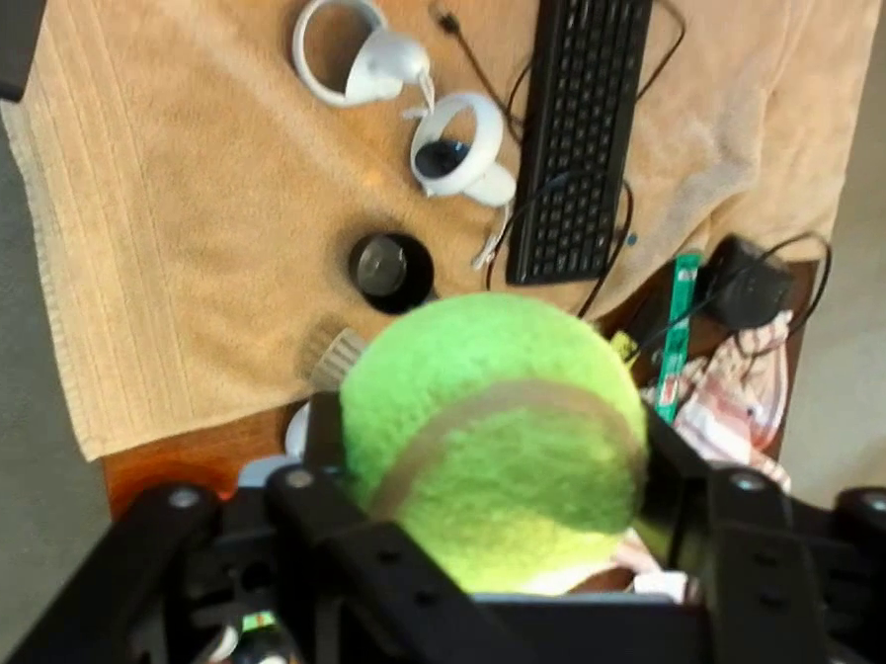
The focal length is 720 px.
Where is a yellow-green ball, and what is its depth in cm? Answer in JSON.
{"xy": [492, 445], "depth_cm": 13.0}
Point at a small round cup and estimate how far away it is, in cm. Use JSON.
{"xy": [414, 278], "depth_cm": 75.0}
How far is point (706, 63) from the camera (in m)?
0.832
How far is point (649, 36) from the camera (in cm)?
78.9
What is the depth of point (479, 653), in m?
0.075
